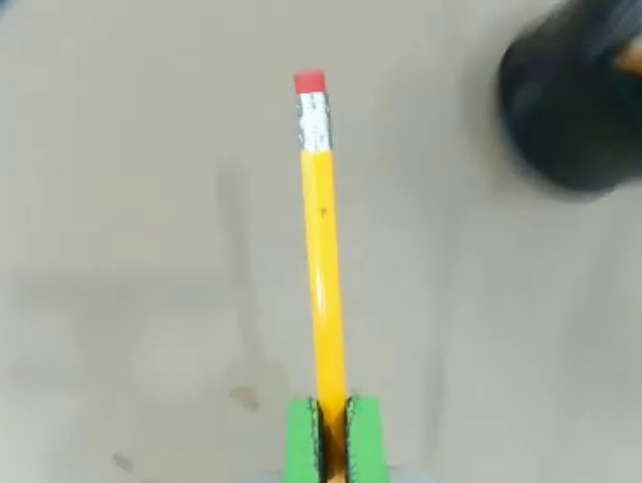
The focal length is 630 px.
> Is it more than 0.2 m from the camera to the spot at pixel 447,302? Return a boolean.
true
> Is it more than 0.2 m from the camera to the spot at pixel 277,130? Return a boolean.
true
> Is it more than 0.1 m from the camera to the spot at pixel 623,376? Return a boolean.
true
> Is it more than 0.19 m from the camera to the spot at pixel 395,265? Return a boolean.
true
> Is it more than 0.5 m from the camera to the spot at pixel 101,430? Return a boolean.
false
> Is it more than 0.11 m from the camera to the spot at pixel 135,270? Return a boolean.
true
